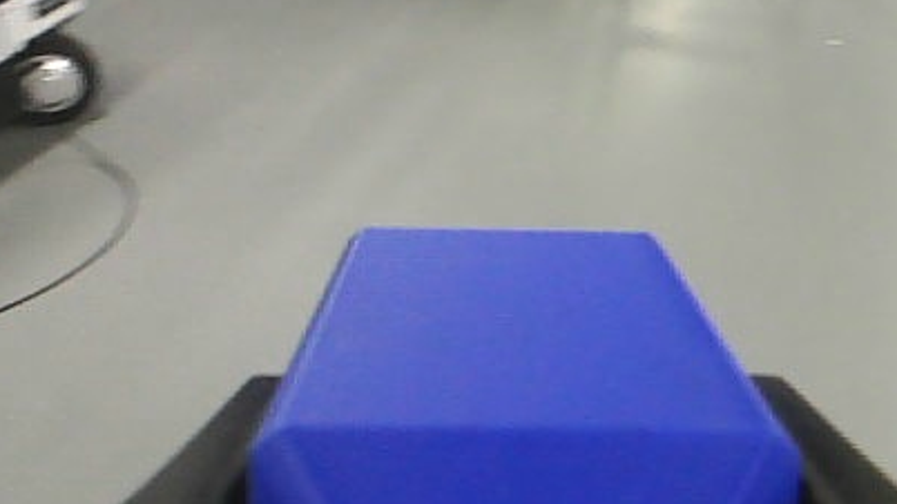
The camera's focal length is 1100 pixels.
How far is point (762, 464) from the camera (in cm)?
9.4
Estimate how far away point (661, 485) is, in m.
0.092
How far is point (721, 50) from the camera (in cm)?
258.4
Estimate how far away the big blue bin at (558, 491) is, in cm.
9.3
